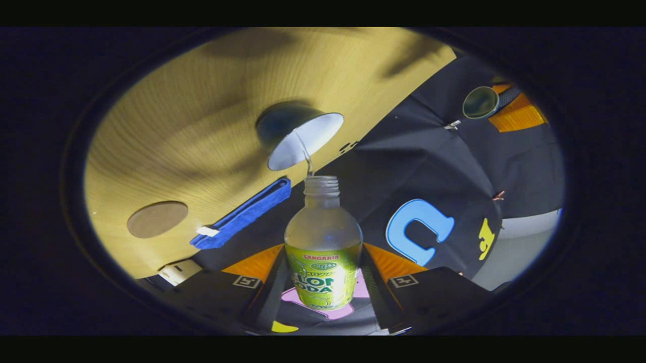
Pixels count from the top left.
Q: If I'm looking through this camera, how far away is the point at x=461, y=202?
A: The point at x=461, y=202 lies at roughly 65.5 cm from the camera.
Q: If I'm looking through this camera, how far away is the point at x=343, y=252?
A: The point at x=343, y=252 lies at roughly 10.0 cm from the camera.
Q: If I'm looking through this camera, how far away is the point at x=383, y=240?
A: The point at x=383, y=240 lies at roughly 59.6 cm from the camera.
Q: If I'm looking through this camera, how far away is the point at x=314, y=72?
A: The point at x=314, y=72 lies at roughly 13.1 cm from the camera.
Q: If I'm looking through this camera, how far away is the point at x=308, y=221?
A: The point at x=308, y=221 lies at roughly 11.0 cm from the camera.
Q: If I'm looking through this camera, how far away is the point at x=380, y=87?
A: The point at x=380, y=87 lies at roughly 26.5 cm from the camera.
